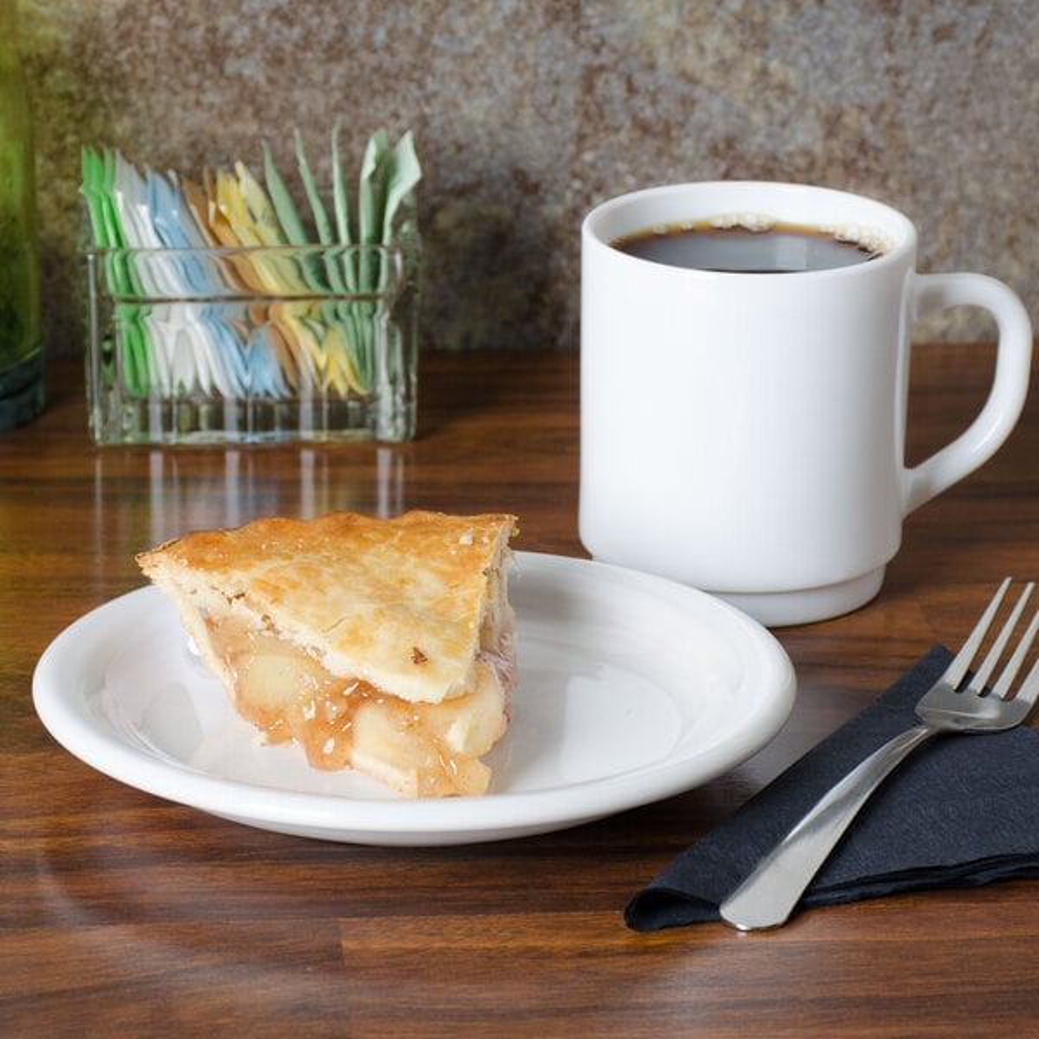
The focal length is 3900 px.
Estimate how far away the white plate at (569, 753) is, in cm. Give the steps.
Edges: (52, 734), (795, 667)
Physical span ≈ 18.1 cm
Span in the image = √((795 - 52)² + (734 - 667)²) = 746 px
Distance = focal length · physical span / span in the image = 3900 · 18.1 / 746 = 94.6 cm
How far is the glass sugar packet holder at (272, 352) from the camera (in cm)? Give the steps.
Edges: (85, 348), (418, 343)
Physical span ≈ 9.5 cm
Span in the image = √((418 - 85)² + (348 - 343)²) = 333 px
Distance = focal length · physical span / span in the image = 3900 · 9.5 / 333 = 111.3 cm
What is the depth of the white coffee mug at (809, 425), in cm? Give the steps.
Edges: (579, 402), (1025, 402)
Physical span ≈ 11.6 cm
Span in the image = 1025 - 579 = 446 px
Distance = focal length · physical span / span in the image = 3900 · 11.6 / 446 = 101.4 cm
